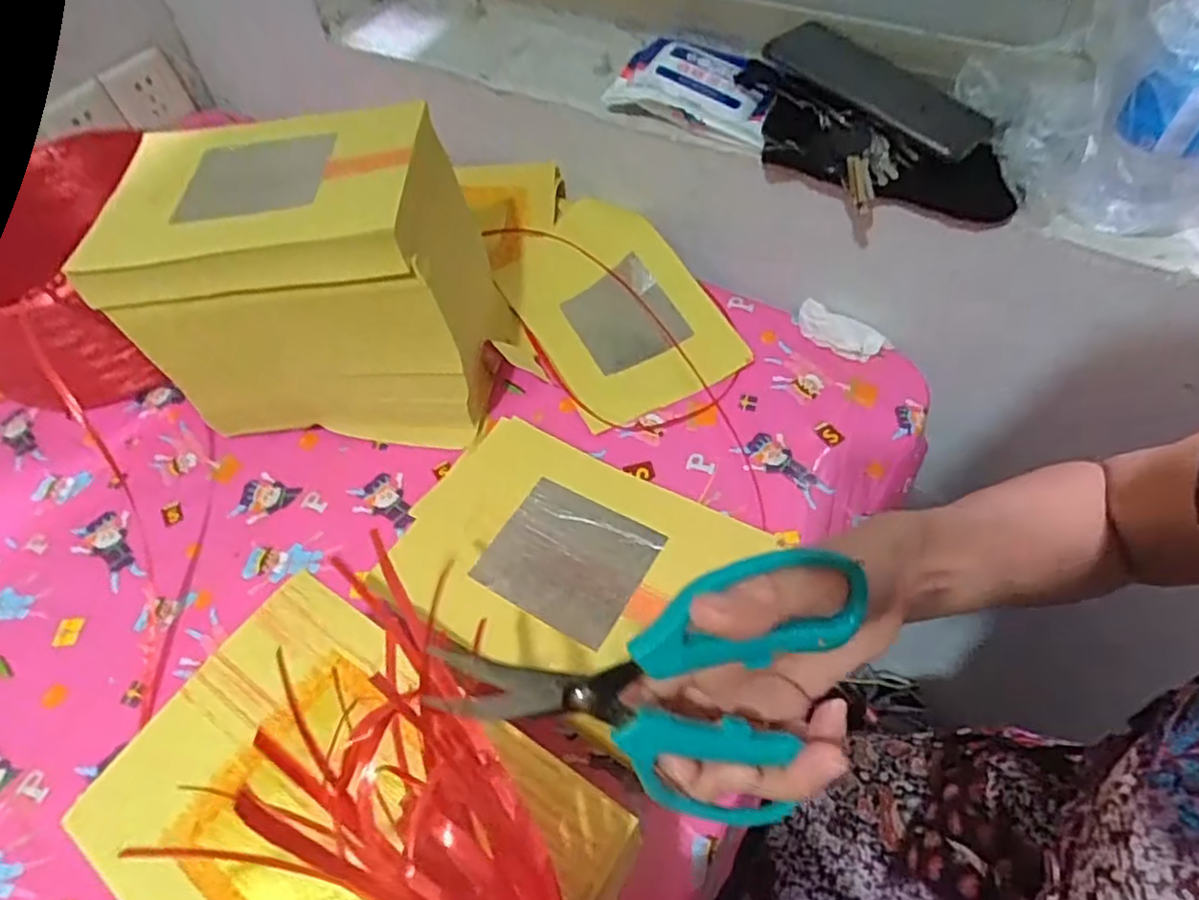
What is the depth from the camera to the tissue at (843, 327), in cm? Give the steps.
Edges: (801, 304), (891, 347)
True span across the view: about 8.8 cm
Span in pixels = sqrt((891 - 801)^2 + (347 - 304)^2) = 100 px
Focal length: about 690 px
Depth = focal length * true span / span in pixels = 690 * 8.8 / 100 = 60.7 cm
